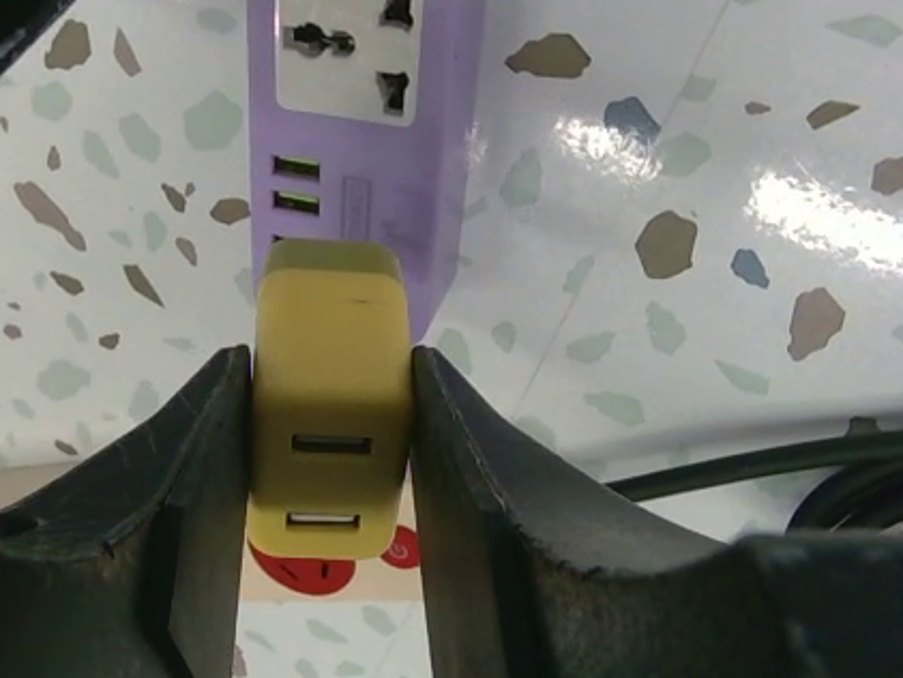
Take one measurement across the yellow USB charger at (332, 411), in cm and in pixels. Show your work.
True span ≈ 5.4 cm
Endpoints: (326, 556), (340, 243)
Span in the image = √((340 − 326)² + (556 − 243)²) = 313 px
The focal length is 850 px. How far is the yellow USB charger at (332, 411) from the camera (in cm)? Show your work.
Depth = focal length × true span / span in the image = 850 × 5.4 / 313 = 14.7 cm
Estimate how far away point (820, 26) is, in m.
0.181
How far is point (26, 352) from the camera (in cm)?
31.8
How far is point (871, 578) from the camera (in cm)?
3.2
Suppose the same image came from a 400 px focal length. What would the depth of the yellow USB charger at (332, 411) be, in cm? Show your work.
Depth = focal length × true span / span in the image = 400 × 5.4 / 313 = 6.9 cm
